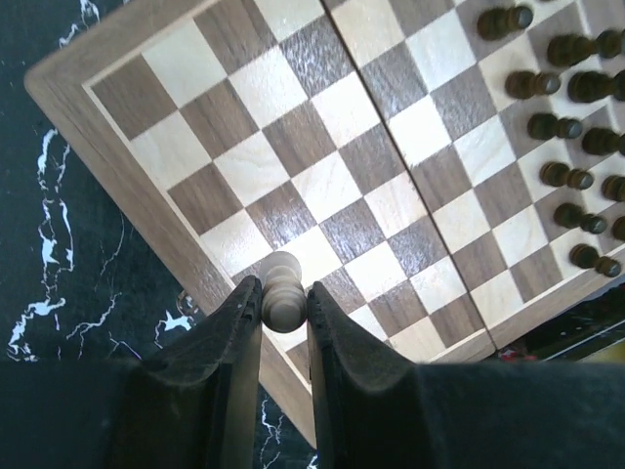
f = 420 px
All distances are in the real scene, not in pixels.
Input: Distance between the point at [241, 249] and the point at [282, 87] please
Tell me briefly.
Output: approx 9.0 cm
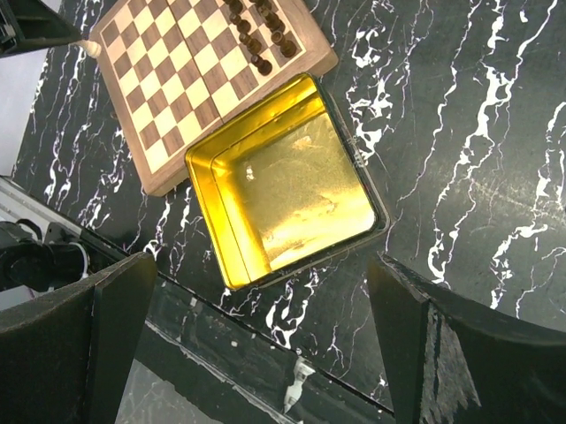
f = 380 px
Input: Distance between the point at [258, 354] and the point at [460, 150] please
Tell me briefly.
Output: approx 29.9 cm
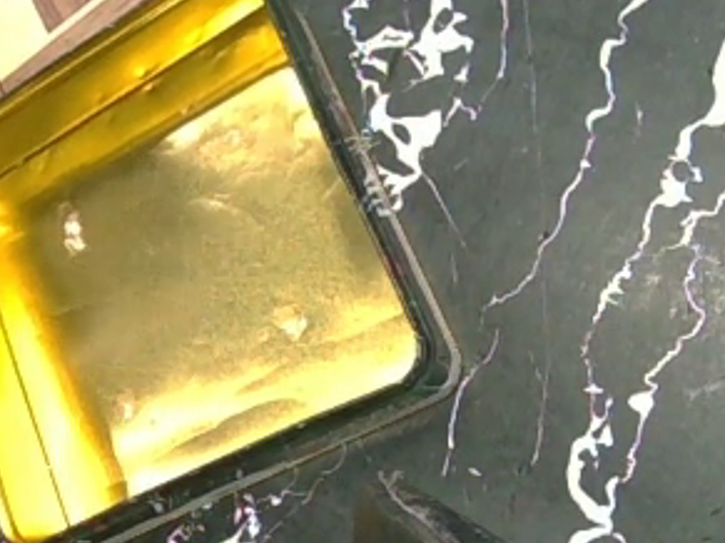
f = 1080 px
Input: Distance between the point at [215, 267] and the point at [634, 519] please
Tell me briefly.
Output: approx 17.5 cm
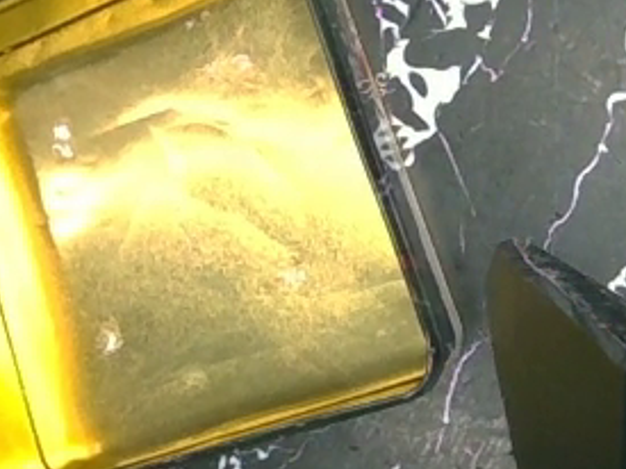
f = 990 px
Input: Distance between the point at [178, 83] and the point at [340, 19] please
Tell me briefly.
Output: approx 7.4 cm
